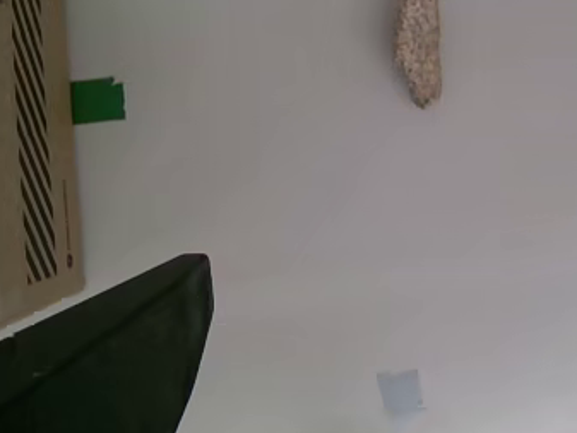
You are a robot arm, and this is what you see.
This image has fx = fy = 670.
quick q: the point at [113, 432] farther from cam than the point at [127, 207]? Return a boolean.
false
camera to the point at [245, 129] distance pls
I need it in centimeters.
40.7 cm
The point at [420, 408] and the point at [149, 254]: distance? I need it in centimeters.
18.7 cm
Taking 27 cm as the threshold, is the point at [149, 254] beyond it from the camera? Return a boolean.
true
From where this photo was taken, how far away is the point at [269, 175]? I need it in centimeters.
40.8 cm
